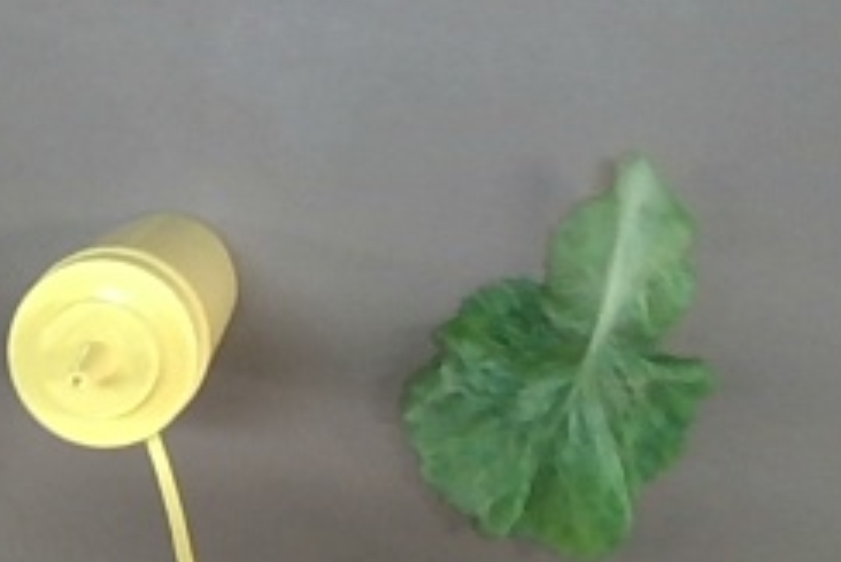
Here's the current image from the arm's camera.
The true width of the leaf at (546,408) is 14 cm.
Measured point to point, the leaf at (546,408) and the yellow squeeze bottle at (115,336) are 23 cm apart.
